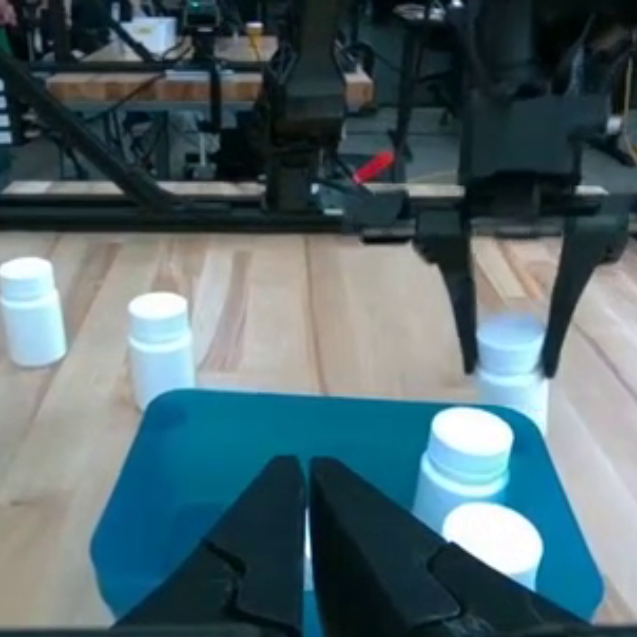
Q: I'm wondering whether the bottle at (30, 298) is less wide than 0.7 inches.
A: No
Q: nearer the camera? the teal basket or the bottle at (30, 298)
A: It's the teal basket.
